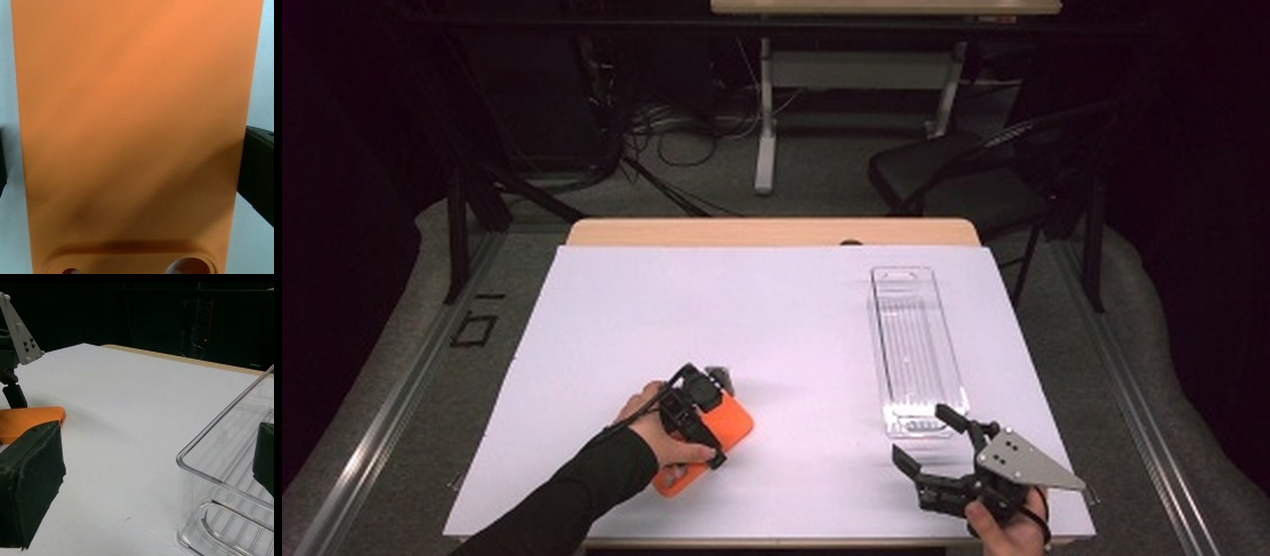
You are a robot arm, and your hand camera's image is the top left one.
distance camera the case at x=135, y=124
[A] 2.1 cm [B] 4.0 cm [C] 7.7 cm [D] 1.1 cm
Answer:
[C]
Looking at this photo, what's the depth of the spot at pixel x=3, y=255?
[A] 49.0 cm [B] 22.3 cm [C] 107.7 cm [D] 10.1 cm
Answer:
[D]
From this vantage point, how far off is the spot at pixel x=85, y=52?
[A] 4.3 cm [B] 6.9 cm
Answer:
[B]
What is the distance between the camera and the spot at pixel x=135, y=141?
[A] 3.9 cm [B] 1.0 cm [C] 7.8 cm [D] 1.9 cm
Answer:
[C]
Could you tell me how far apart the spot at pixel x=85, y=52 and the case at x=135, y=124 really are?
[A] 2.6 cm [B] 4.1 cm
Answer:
[A]
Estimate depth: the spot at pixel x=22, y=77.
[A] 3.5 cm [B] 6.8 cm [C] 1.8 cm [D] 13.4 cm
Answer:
[B]
